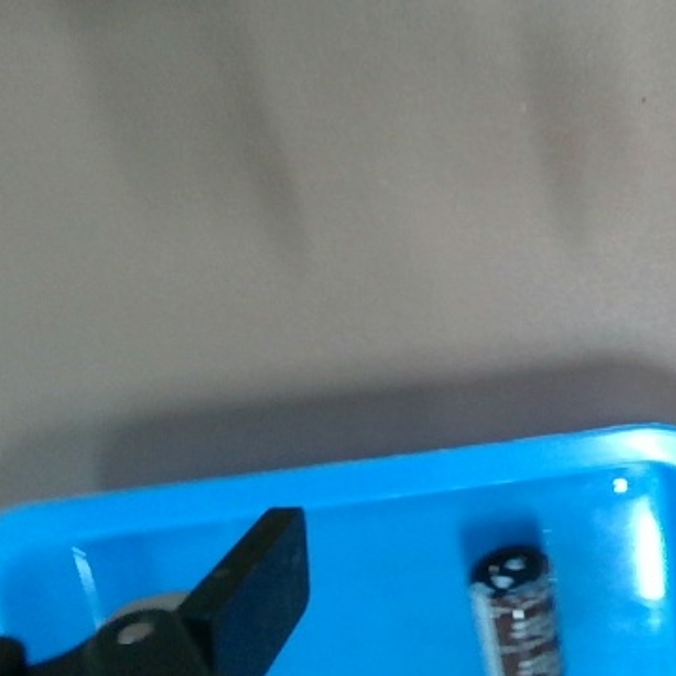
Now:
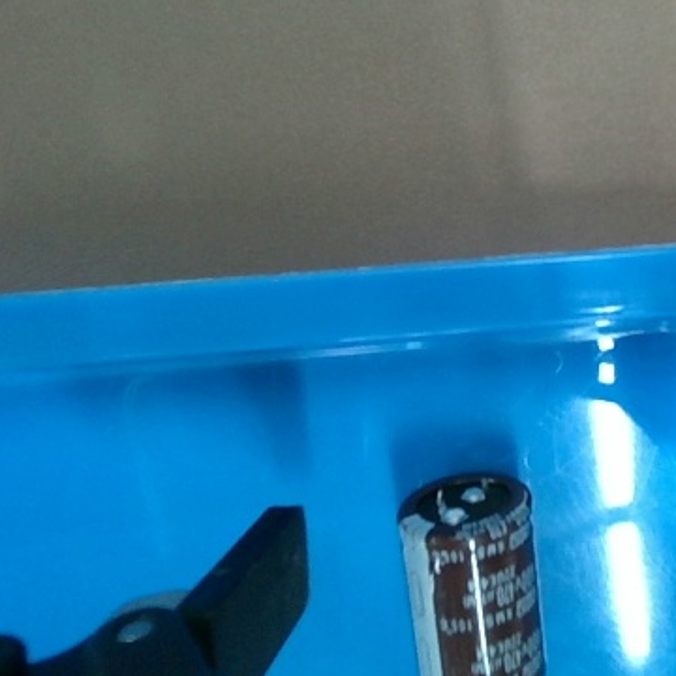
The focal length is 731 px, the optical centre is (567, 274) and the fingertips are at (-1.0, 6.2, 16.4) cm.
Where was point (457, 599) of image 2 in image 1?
[507, 634]
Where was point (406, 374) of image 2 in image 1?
[470, 497]
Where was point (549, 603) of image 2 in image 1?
[566, 631]
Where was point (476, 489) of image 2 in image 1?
[514, 560]
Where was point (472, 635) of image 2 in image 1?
[517, 654]
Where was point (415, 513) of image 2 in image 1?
[479, 581]
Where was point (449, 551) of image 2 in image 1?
[502, 607]
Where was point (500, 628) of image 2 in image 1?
[535, 649]
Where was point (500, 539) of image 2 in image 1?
[533, 598]
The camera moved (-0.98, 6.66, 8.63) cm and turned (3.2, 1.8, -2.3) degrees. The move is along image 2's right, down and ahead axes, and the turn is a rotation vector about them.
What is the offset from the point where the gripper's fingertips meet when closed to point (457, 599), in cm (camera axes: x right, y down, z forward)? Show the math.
Same point in image 1: (507, 634)
Lens distortion: small
Without the rotation = (507, 634) rotated by (-3.2, -1.8, 2.3) degrees = (466, 684)
Parallax in y = 684 - 599 = 85 px
Pixels from centre = 684 - 274 = 410 px
Depth = (focal length * move down - pixels from centre * move ahead) / parallax = (731 * 6.66 - 410 * 8.63) / 85 = (4868.46 - 3538.3) / 85 = 1330.16 / 85 = 15.6 cm
Right of the camera = (x - centre x) * depth / focal length = (457 - 567) * 15.6 / 731 = -2.3 cm
Down from the camera = (y - centre y) * depth / focal length = (599 - 274) * 15.6 / 731 = 6.9 cm
From the fingertips = (right, down, depth) - fingertips = (-2.3, 6.9, 15.6) - (-1.0, 6.2, 16.4) = (-1.3, 0.7, -0.8) cm
Is that point where the fingertips would close? yes
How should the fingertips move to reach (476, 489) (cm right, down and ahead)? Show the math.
Same point in image 1: (514, 560)
Lens distortion: small
Without the rotation = (514, 560) rotated by (-3.2, -1.8, 2.3) degrees = (477, 606)
Parallax in y = 606 - 489 = 117 px
Pixels from centre = 606 - 274 = 332 px
Depth = (focal length * move down - pixels from centre * move ahead) / parallax = (731 * 6.66 - 332 * 8.63) / 117 = (4868.46 - 2865.16) / 117 = 2003.3 / 117 = 17.1 cm
Right of the camera = (x - centre x) * depth / focal length = (476 - 567) * 17.1 / 731 = -2.1 cm
Down from the camera = (y - centre y) * depth / focal length = (489 - 274) * 17.1 / 731 = 5.0 cm
From the fingertips = (right, down, depth) - fingertips = (-2.1, 5.0, 17.1) - (-1.0, 6.2, 16.4) = (-1.1, -1.2, 0.7) cm
Is that point where the fingertips would close? maybe
